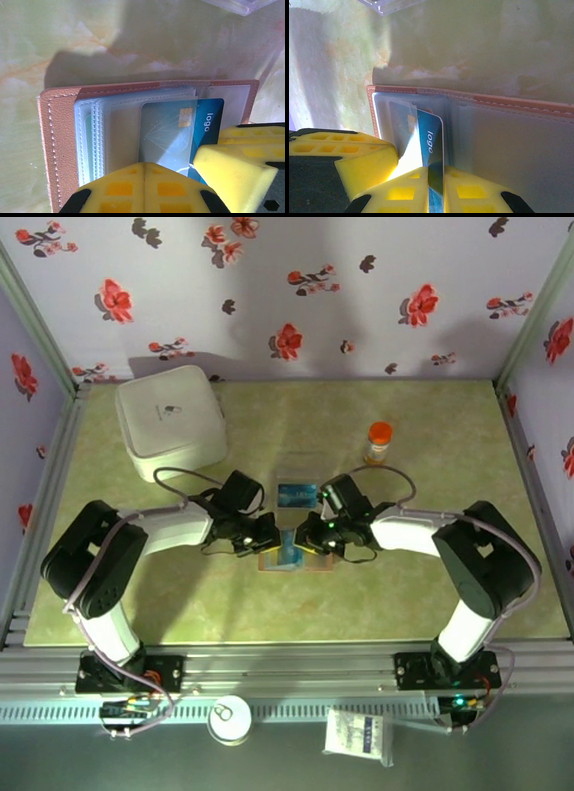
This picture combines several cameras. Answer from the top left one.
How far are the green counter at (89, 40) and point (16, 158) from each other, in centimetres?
Around 5.6 centimetres.
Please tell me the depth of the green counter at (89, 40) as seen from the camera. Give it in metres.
Around 0.072 metres.
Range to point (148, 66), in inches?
Around 3.7 inches.
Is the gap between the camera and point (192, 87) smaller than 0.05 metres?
No.
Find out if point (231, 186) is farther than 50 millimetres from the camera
Yes.
